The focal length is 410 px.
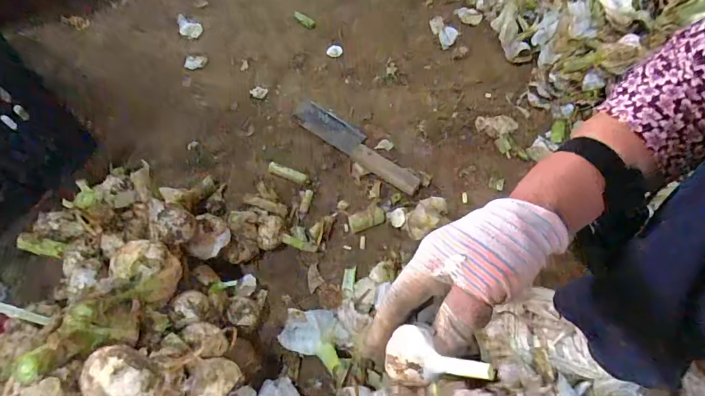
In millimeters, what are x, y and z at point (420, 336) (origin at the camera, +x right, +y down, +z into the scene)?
(47, 96, 280)

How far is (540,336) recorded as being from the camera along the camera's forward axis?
45.2cm

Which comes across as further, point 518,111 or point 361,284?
point 518,111

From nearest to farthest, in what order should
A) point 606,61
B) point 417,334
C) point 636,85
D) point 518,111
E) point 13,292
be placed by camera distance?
point 417,334 → point 636,85 → point 13,292 → point 606,61 → point 518,111

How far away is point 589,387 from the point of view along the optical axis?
1.493ft

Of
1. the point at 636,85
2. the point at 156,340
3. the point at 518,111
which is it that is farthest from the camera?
the point at 518,111

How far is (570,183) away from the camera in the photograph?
29.8 centimetres

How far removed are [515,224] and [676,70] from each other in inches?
6.95

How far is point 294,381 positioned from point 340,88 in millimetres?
439

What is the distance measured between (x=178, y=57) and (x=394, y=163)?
0.407m

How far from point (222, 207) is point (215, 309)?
0.527ft

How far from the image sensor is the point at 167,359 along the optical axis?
0.385 m

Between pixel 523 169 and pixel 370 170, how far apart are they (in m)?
0.235

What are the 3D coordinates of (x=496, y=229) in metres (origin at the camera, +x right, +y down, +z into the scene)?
(0.101, 0.022, 0.280)

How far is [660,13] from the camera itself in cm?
58.9

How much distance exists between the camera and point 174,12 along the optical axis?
72.7cm

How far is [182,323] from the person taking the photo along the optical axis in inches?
17.55

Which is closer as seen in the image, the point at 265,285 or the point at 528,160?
the point at 265,285

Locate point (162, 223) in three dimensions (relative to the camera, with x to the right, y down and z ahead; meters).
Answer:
(-0.203, 0.027, 0.444)

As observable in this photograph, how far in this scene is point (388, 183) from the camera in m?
0.610

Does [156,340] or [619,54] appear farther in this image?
[619,54]

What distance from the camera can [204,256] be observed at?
49.4 centimetres

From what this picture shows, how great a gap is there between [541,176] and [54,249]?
552mm
